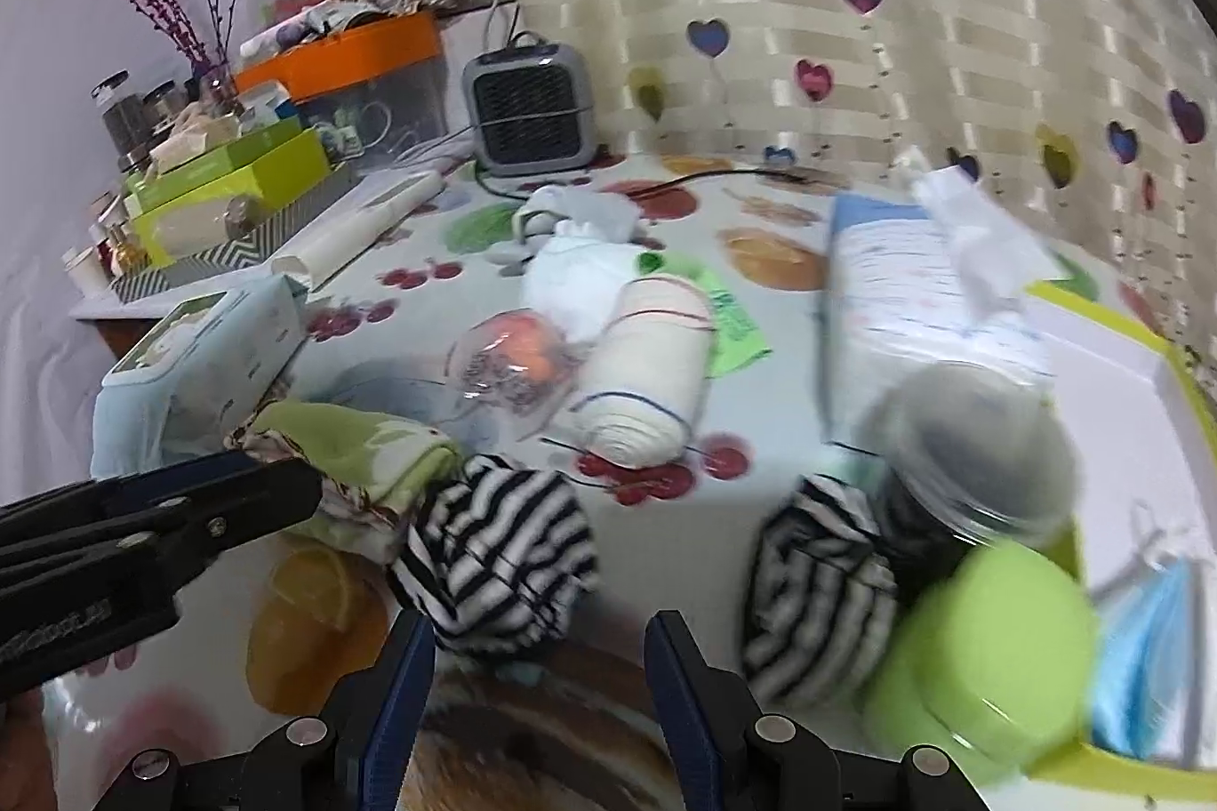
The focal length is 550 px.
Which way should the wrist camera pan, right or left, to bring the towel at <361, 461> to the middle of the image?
left

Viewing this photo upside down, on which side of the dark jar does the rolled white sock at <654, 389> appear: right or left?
right

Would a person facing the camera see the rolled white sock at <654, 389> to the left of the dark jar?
no

